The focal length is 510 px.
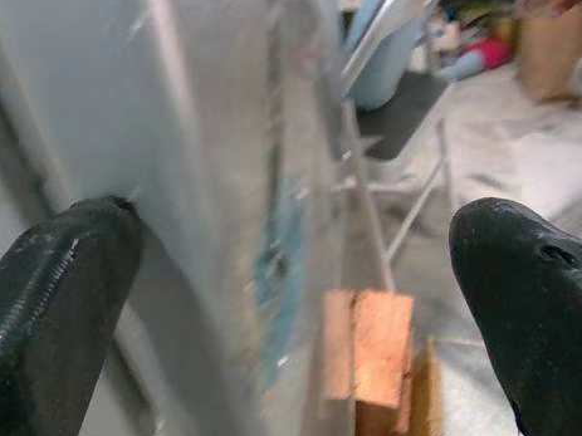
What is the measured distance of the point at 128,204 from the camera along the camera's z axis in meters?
0.093

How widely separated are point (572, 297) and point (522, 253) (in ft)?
0.041

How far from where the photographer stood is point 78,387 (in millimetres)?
74

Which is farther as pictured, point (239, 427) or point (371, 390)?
point (371, 390)

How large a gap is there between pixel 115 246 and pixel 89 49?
0.033 m

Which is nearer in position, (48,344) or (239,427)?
(48,344)

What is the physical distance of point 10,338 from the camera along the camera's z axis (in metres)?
0.058

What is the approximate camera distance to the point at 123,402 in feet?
0.441

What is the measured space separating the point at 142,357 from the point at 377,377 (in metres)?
0.711

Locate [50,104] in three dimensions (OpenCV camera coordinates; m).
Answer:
(-0.042, -0.020, 0.085)

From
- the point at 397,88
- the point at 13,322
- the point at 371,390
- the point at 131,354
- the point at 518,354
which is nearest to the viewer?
the point at 13,322

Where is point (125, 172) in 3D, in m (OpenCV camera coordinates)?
(-0.030, -0.008, 0.090)

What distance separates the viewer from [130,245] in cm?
9.3

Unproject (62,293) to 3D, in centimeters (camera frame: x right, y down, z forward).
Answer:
(-3.1, 1.0, 6.7)

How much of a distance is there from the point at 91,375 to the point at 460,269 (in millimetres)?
70

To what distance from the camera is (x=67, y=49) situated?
7.9cm

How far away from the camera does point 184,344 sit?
113 mm

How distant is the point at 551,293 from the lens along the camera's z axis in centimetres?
7.4

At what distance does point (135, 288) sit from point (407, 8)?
0.692 metres

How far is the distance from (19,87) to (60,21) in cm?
1.5

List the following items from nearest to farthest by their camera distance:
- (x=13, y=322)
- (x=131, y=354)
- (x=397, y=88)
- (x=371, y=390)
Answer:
(x=13, y=322) → (x=131, y=354) → (x=371, y=390) → (x=397, y=88)

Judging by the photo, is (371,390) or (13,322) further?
(371,390)

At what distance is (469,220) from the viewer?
0.096 metres
